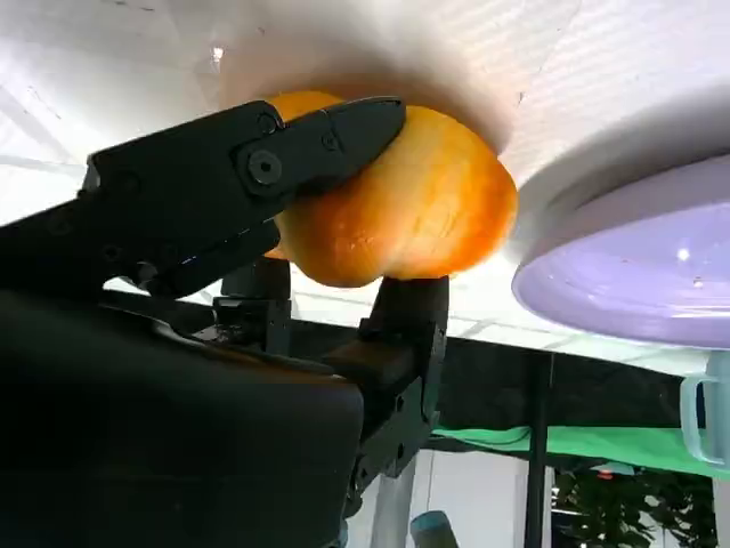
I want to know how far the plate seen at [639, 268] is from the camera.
22.9 cm
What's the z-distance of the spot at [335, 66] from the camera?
13.0 cm
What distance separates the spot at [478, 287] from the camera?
31.1 cm
